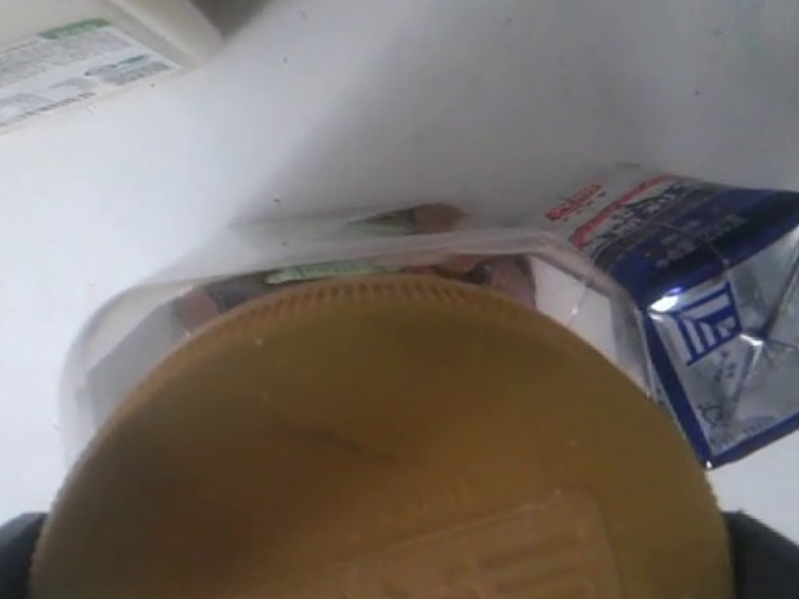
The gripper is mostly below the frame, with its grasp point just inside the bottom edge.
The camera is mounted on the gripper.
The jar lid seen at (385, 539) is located 2.6 centimeters from the end effector's fingertips.
